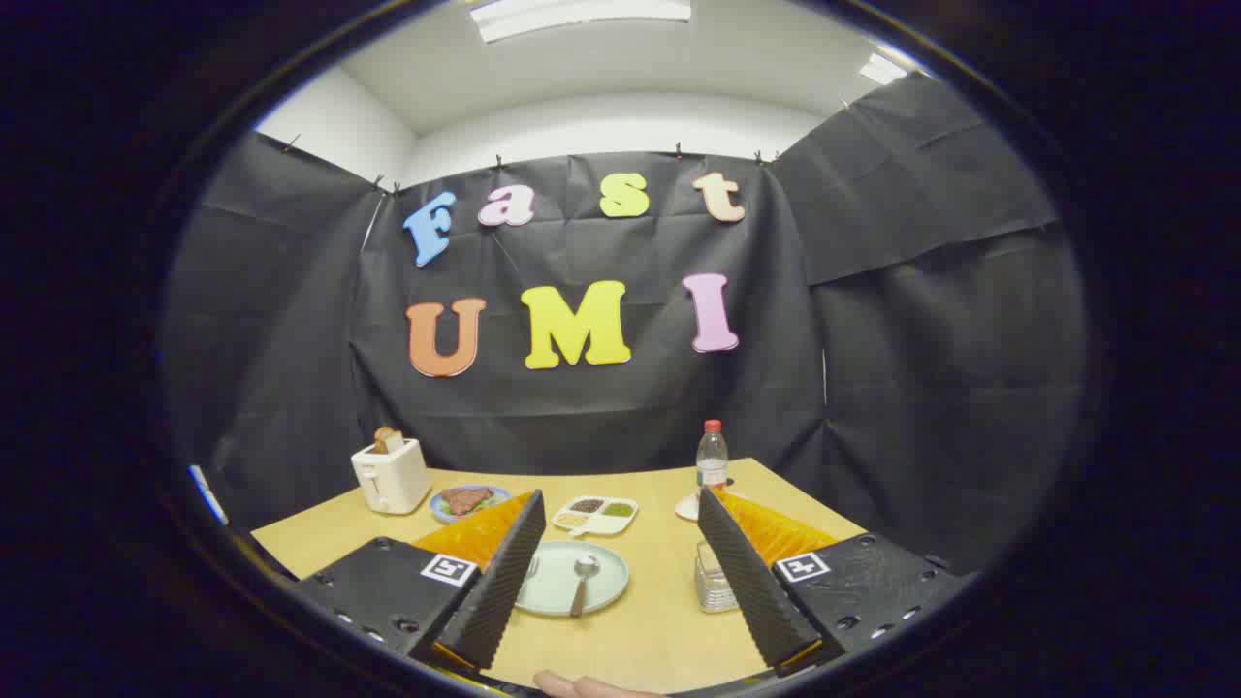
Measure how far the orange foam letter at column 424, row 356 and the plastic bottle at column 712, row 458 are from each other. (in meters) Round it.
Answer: 1.00
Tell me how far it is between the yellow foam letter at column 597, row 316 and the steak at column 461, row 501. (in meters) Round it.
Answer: 0.78
